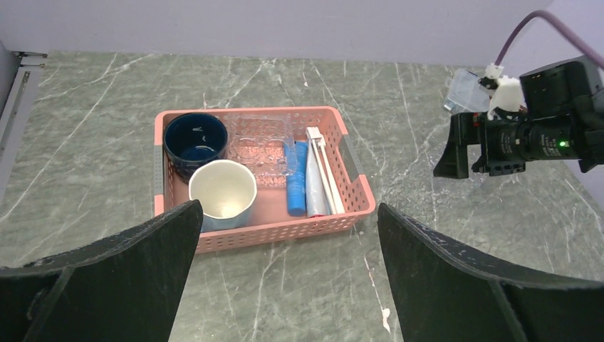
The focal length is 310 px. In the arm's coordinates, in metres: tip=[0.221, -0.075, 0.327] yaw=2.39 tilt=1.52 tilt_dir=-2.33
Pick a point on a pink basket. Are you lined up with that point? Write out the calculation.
Pink basket: at (275, 229)
Where the gripper would land if lowered vertically: (241, 325)
Offset right in the image ≈ 0.028 m
Offset up in the image ≈ 0.108 m
Image right, in the arm's axes = (cos(yaw), sin(yaw)) = (cos(2.39), sin(2.39)) = (-0.731, 0.683)
Image up, in the arm's axes = (-sin(yaw), cos(yaw)) = (-0.683, -0.731)
Move = offset right × image right + offset up × image up = 0.028 × (-0.731, 0.683) + 0.108 × (-0.683, -0.731) = (-0.094, -0.060) m
Target = tip + move = (0.221, -0.075) + (-0.094, -0.060) = (0.127, -0.135) m
Distance to move = √((-0.094)² + (-0.060)²) = 0.112 m
Lined up (within 0.02 m)? 0.112 ≥ 0.02, so no
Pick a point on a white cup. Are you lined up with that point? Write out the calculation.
White cup: at (222, 193)
Where the gripper would land if lowered vertically: (241, 325)
Offset right in the image ≈ -0.048 m
Offset up in the image ≈ 0.141 m
Image right, in the arm's axes = (cos(yaw), sin(yaw)) = (cos(2.39), sin(2.39)) = (-0.731, 0.683)
Image up, in the arm's axes = (-sin(yaw), cos(yaw)) = (-0.683, -0.731)
Move = offset right × image right + offset up × image up = -0.048 × (-0.731, 0.683) + 0.141 × (-0.683, -0.731) = (-0.061, -0.136) m
Target = tip + move = (0.221, -0.075) + (-0.061, -0.136) = (0.160, -0.211) m
Distance to move = √((-0.061)² + (-0.136)²) = 0.149 m
Lined up (within 0.02 m)? 0.149 ≥ 0.02, so no
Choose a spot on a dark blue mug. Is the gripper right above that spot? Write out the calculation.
Dark blue mug: at (196, 138)
Where the gripper would land if lowered vertically: (241, 325)
Offset right in the image ≈ -0.106 m
Offset up in the image ≈ 0.253 m
Image right, in the arm's axes = (cos(yaw), sin(yaw)) = (cos(2.39), sin(2.39)) = (-0.731, 0.683)
Image up, in the arm's axes = (-sin(yaw), cos(yaw)) = (-0.683, -0.731)
Move = offset right × image right + offset up × image up = -0.106 × (-0.731, 0.683) + 0.253 × (-0.683, -0.731) = (-0.095, -0.257) m
Target = tip + move = (0.221, -0.075) + (-0.095, -0.257) = (0.126, -0.332) m
Distance to move = √((-0.095)² + (-0.257)²) = 0.274 m
Lined up (within 0.02 m)? 0.274 ≥ 0.02, so no
